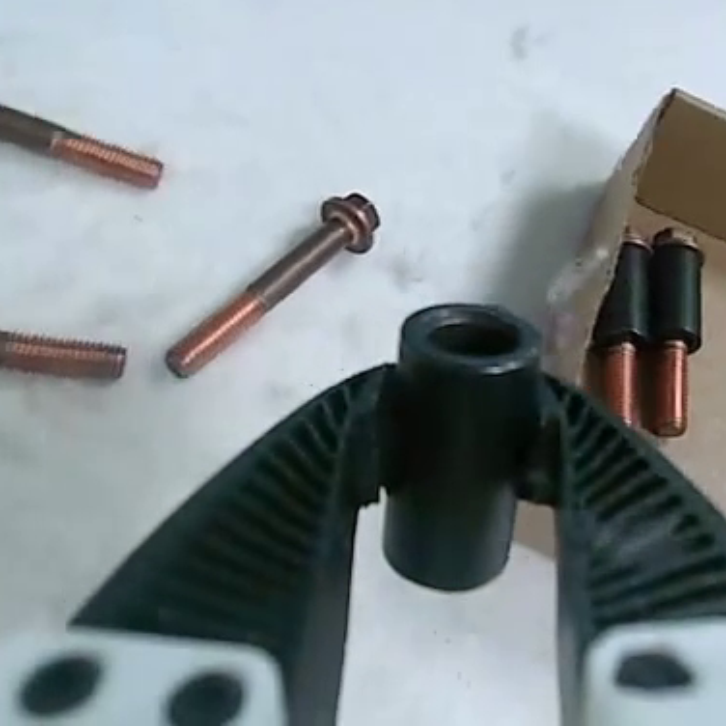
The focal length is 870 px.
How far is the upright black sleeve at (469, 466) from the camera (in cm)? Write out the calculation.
Real size ≈ 4.1 cm
Edge pixels: (469, 304), (469, 589)
Size in the image = 589 − 304 = 285 px
Distance from the camera = focal length × real size ÷ size in the image = 870 × 4.1 ÷ 285 = 12.5 cm
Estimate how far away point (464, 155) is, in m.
0.307
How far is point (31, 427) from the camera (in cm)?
21.1
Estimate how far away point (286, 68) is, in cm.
30.9
